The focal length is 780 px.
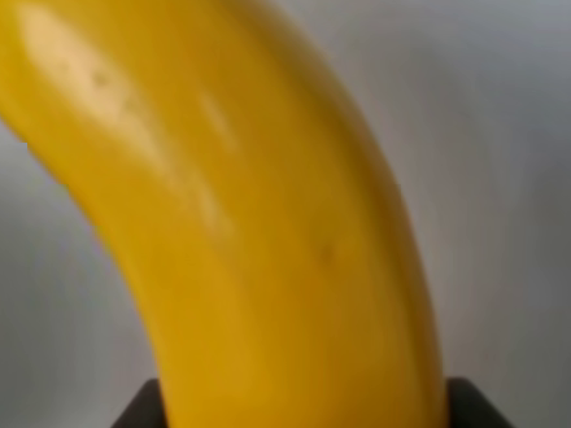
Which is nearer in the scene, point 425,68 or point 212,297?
point 212,297

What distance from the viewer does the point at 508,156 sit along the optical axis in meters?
0.146

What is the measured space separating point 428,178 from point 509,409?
48 mm

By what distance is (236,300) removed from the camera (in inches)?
3.12

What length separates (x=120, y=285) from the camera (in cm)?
15.4

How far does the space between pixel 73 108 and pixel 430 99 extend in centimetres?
8.1

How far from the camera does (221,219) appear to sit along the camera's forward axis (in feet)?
0.257

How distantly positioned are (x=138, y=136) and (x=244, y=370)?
2.6cm

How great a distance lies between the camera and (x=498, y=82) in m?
0.143

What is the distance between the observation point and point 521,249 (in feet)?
0.488

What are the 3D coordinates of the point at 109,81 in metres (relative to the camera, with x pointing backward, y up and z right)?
(-0.078, 0.013, -0.018)

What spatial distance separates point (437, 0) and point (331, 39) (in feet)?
0.066

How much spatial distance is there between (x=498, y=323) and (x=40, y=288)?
90mm

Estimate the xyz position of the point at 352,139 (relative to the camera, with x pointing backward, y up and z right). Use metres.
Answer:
(-0.082, 0.008, 0.007)

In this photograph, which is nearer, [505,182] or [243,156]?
[243,156]

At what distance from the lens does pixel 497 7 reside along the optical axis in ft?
0.462

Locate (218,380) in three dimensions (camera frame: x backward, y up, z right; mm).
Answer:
(-82, -17, -7)

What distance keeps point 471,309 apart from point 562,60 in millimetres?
49

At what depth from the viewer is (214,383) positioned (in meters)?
0.082

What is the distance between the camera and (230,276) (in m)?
0.079

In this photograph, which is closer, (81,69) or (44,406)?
(81,69)
